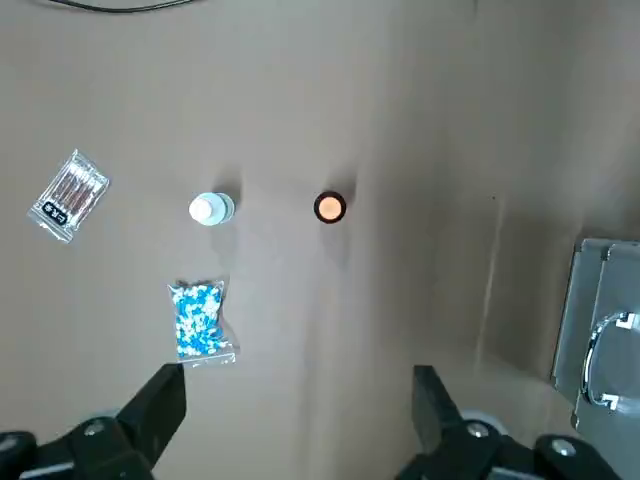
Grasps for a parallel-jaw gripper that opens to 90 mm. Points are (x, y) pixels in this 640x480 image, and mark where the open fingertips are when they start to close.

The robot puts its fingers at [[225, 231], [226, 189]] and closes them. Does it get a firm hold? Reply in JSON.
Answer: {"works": false, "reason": "misses"}

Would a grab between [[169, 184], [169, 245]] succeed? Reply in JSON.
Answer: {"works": false, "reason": "misses"}

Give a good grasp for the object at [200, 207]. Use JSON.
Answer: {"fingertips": [[208, 178], [208, 239]]}

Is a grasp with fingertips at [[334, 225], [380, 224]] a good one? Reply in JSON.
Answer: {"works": false, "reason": "finger_hits_object"}

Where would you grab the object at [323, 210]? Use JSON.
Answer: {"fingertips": [[306, 207], [352, 207]]}

